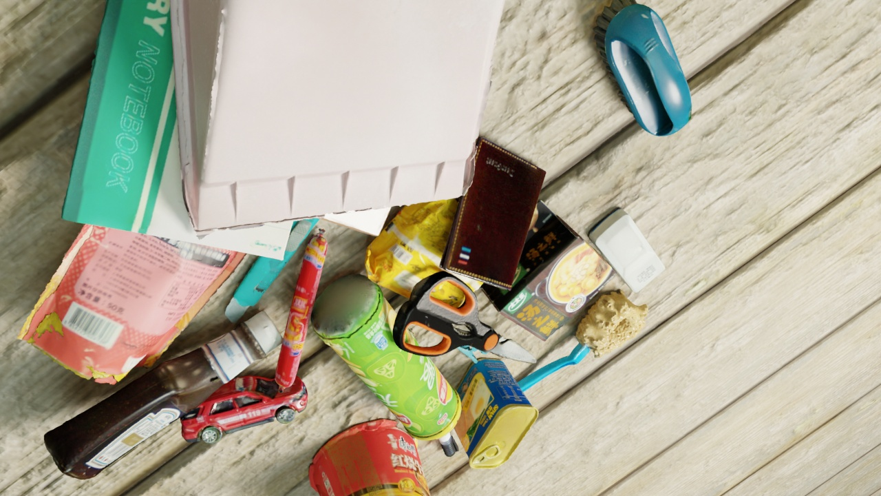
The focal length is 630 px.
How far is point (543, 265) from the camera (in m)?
0.647
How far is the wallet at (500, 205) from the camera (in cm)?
57.7
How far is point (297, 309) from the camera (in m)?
0.554
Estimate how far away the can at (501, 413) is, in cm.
74.3
